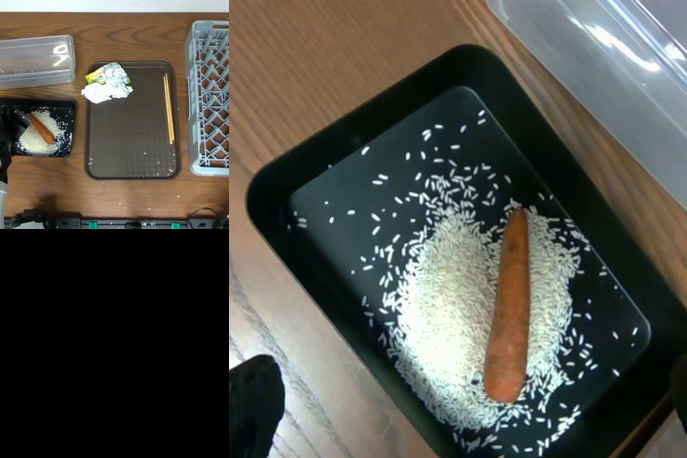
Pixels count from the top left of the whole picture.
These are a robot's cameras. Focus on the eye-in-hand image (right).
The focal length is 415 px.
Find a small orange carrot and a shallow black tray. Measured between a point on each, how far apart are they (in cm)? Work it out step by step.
Small orange carrot: at (506, 306), depth ≈ 27.2 cm
Shallow black tray: at (275, 191), depth ≈ 25.7 cm
Difference across the image ≈ 16.3 cm
Depth difference = 27.2 - 25.7 = 1.5 cm
Total distance = √(difference across the image² + depth difference²) = √(16.3² + 1.5²) = 16.4 cm
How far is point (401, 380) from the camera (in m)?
0.272
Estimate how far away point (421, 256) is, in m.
0.285
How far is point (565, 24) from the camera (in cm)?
27.6
